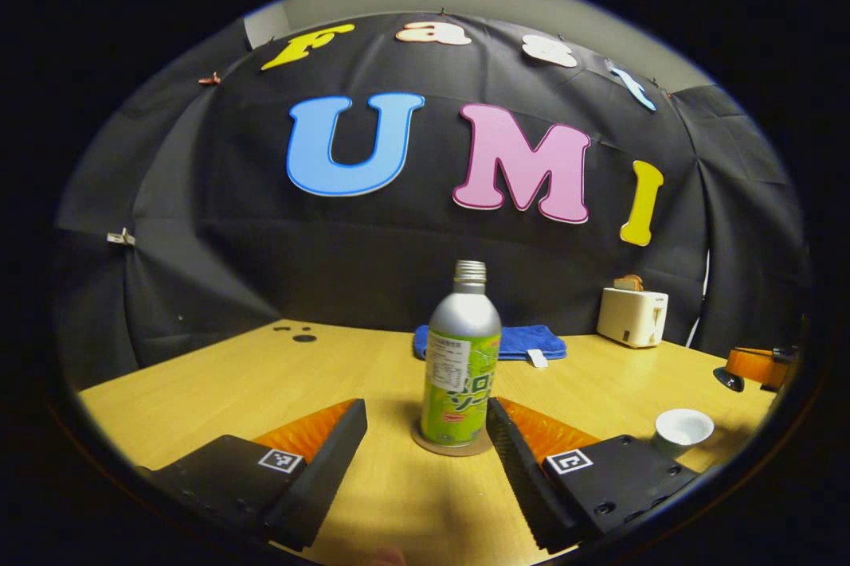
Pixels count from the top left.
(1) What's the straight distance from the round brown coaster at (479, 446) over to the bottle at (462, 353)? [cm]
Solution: Approx. 12.4 centimetres.
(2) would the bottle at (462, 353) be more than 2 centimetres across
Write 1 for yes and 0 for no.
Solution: 1
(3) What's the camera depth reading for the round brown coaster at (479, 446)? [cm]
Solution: Approx. 20.0 centimetres.
